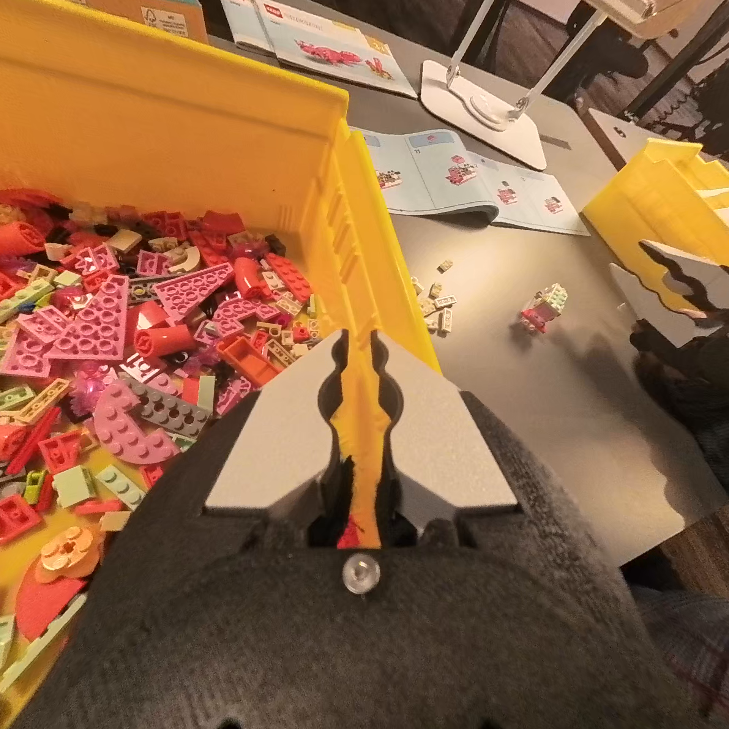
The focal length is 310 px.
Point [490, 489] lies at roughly 7cm from the camera.
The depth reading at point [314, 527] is 16cm.
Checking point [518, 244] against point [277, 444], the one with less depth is point [277, 444].
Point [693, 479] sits 31cm from the camera.
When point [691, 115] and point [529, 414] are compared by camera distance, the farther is point [691, 115].
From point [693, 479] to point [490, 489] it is 40cm.
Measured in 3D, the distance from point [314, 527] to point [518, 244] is 38cm.
